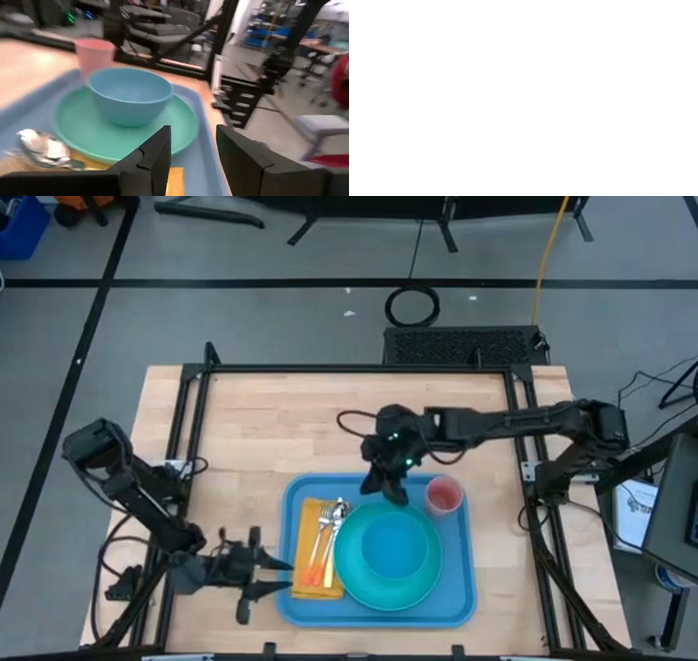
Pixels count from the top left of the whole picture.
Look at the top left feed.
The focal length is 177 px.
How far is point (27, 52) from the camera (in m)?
0.54
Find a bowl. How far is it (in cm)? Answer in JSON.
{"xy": [130, 94], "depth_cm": 37.5}
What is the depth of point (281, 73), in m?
0.67
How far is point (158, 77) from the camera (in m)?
0.37
